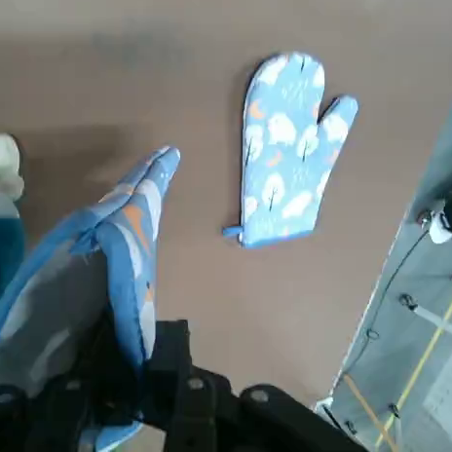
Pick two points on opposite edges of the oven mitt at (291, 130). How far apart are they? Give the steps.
Real size ≈ 25.8 cm
Opposite edges: (248, 247), (317, 60)
Size in pixels = √((317 - 248)² + (247 - 60)²) = 199 px
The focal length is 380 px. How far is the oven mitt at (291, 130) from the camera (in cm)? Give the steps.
Distance = focal length · real size / size in pixels = 380 · 25.8 / 199 = 49.3 cm
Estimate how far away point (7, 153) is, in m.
0.37
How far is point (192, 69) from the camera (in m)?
0.41
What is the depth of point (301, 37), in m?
0.44
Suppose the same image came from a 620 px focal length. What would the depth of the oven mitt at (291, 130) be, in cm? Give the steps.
Distance = focal length · real size / size in pixels = 620 · 25.8 / 199 = 80.4 cm
